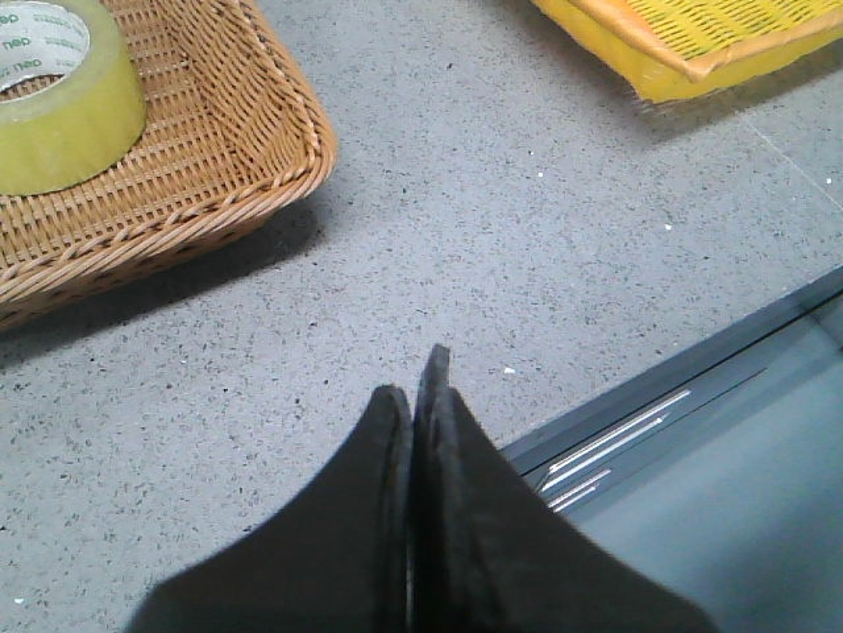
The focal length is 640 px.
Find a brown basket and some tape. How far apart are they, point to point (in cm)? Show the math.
Brown basket: pixel (239, 141), depth ≈ 36.8 cm
Tape: pixel (69, 131), depth ≈ 32.2 cm
Gap across the image ≈ 7.1 cm
Depth gap = 36.8 − 32.2 = 4.6 cm
Straight-line distance = √(gap across the image² + depth gap²) = √(7.1² + 4.6²) = 8.5 cm
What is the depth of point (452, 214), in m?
0.37
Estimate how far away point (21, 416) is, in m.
0.29
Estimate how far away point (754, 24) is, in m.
0.47
